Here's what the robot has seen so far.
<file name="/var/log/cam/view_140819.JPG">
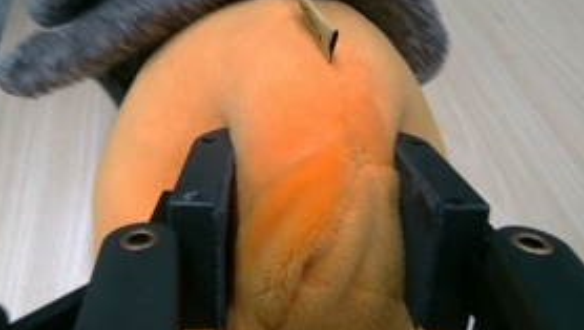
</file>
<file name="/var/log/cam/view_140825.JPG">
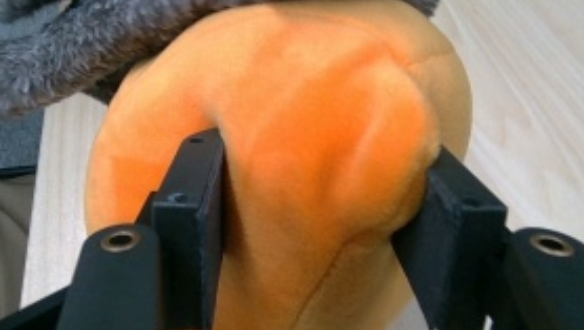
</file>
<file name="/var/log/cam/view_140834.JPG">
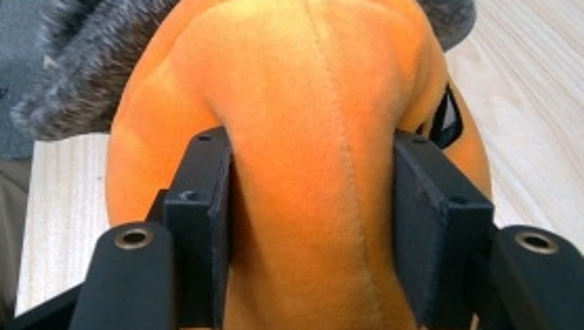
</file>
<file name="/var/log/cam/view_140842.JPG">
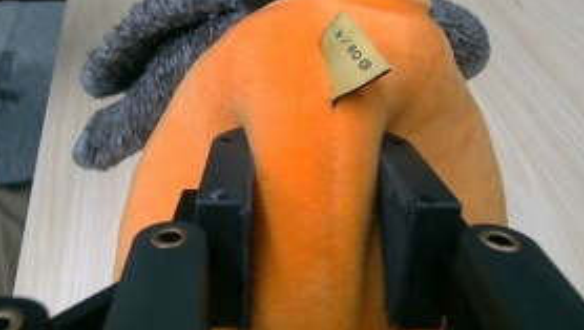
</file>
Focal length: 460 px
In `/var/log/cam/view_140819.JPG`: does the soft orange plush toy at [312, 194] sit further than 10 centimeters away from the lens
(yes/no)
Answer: no
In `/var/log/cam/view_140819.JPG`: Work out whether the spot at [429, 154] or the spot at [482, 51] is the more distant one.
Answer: the spot at [482, 51]
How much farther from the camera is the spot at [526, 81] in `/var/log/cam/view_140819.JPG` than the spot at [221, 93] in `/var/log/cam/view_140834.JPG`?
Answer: 21.7 centimeters
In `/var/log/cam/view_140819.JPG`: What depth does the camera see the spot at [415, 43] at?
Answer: 13.8 centimeters
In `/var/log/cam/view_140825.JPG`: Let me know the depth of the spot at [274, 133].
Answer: 8.2 centimeters
